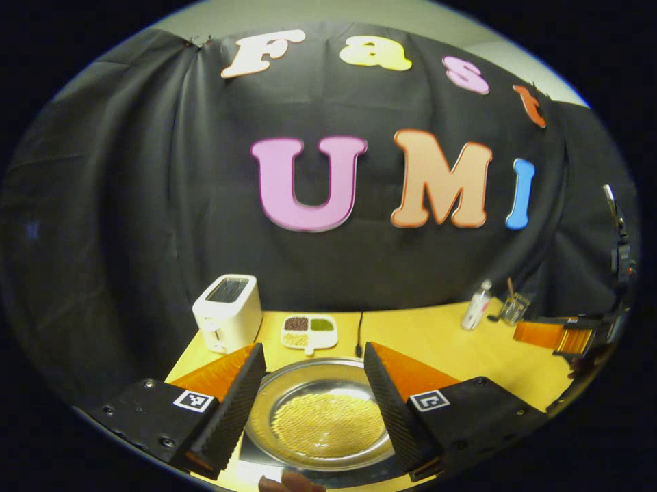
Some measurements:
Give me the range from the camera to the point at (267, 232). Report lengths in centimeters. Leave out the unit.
61
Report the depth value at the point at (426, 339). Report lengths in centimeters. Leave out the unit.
56
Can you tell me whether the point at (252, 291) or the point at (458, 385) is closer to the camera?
point at (458, 385)
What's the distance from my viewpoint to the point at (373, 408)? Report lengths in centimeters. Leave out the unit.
29
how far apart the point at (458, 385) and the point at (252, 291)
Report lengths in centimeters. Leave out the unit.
56
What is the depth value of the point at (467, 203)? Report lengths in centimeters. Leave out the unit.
56
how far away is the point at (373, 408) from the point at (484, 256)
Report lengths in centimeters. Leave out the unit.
66
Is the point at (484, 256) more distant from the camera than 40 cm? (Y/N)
Y
